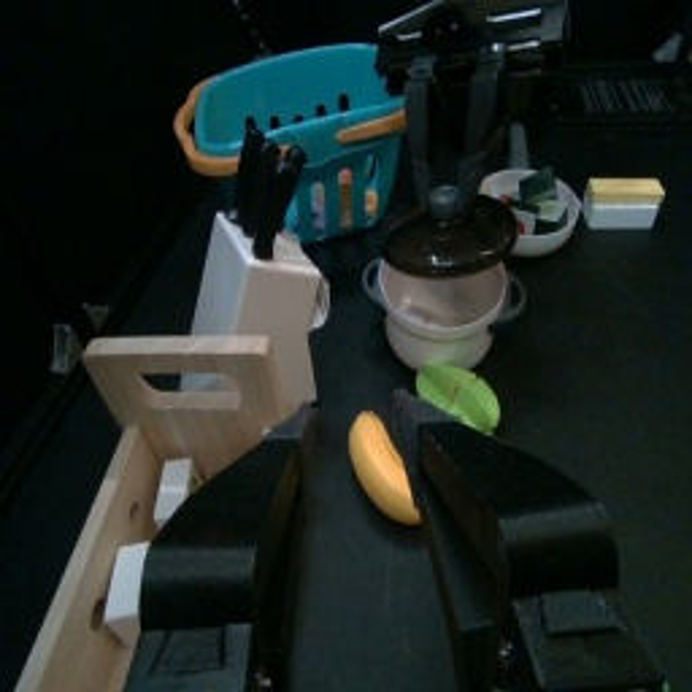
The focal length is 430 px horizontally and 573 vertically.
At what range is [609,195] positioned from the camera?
538 millimetres

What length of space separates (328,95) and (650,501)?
58.3cm

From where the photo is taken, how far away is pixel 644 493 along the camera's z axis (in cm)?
35.5

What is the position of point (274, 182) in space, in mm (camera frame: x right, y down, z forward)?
(-56, -95, 322)

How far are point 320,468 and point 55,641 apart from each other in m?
0.213

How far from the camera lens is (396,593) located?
32.9cm

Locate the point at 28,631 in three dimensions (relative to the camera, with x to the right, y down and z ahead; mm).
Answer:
(-261, 173, 344)

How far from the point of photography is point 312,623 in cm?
32.4

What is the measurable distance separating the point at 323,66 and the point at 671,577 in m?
0.632

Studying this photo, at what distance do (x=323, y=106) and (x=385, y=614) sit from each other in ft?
1.876

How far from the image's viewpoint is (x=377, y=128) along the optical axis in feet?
1.620

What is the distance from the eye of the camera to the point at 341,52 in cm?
64.1

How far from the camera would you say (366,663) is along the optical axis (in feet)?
1.001

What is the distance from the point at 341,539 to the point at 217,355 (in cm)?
16.1

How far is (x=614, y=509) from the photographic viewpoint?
350 millimetres

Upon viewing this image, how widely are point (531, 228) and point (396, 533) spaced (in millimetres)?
346

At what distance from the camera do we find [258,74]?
2.074 ft

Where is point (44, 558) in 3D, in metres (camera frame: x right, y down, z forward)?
(-0.272, 0.141, 0.376)
